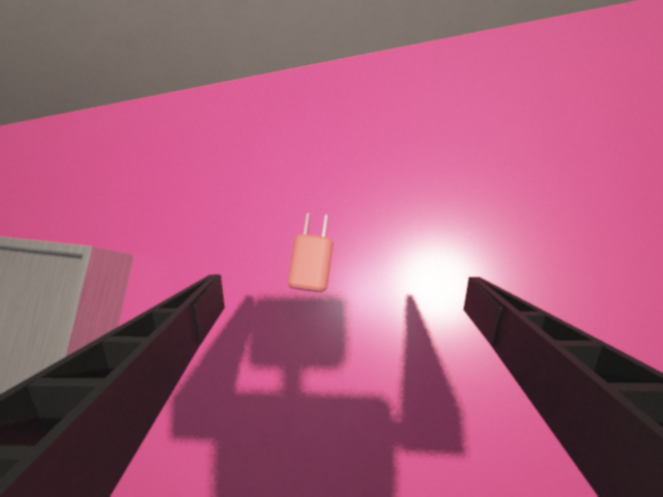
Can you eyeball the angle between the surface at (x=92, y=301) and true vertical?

about 0 degrees

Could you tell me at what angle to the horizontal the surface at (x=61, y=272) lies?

about 0 degrees

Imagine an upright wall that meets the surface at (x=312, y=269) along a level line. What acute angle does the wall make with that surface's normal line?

about 0 degrees

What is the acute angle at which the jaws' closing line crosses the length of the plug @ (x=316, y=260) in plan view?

about 83 degrees

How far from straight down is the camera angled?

about 13 degrees

